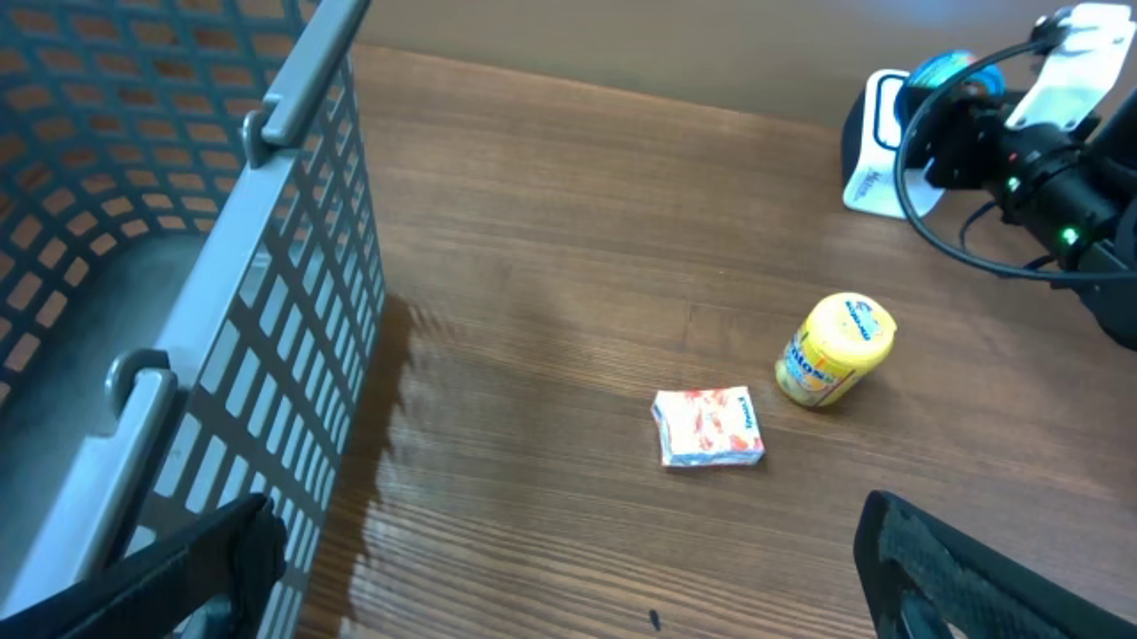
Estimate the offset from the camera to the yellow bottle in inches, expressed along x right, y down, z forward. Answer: 7.3, 0.7, 15.6
